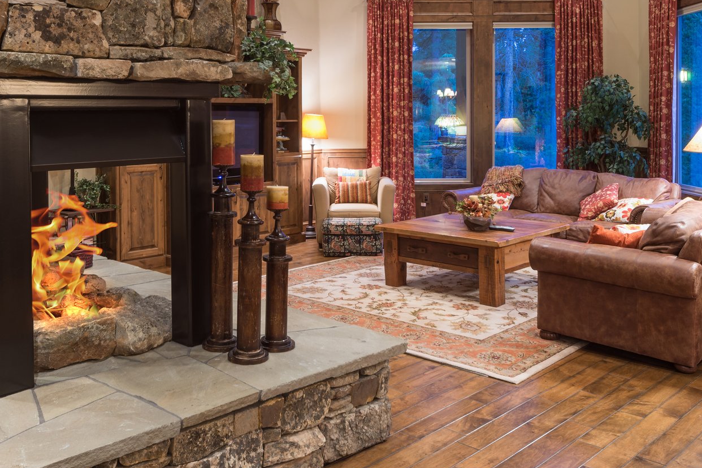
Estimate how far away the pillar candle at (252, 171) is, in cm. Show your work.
Edge pixels: (254, 154), (253, 193)
True size ≈ 15.7 cm
Apparent size = √((254 - 253)² + (193 - 154)²) = 39 px
Focal length ≈ 740 px
Distance = focal length · true size / apparent size = 740 · 15.7 / 39 = 297.9 cm
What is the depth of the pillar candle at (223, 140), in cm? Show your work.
Edge pixels: (223, 119), (223, 167)
True size ≈ 20.0 cm
Apparent size = 167 - 119 = 48 px
Distance = focal length · true size / apparent size = 740 · 20.0 / 48 = 308.3 cm
